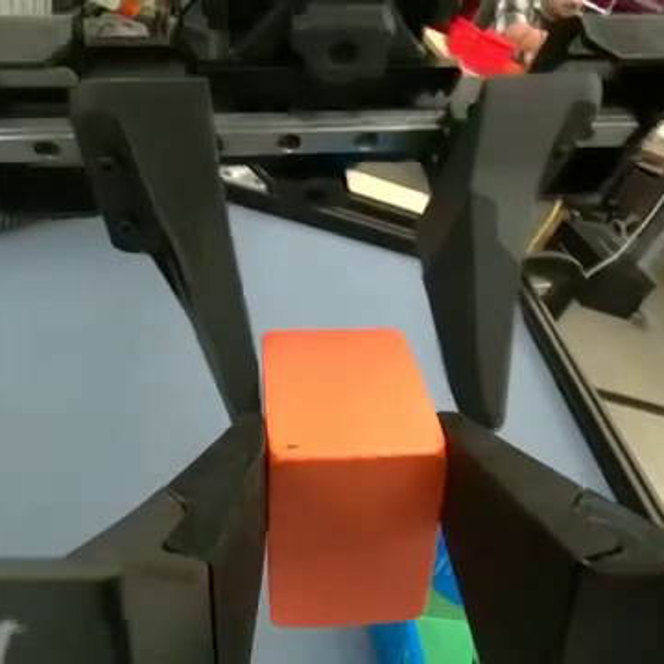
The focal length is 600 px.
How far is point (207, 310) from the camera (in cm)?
11.9
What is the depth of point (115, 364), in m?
0.36
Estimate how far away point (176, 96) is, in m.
0.12
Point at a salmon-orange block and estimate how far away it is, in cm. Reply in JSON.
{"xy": [355, 436], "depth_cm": 9.4}
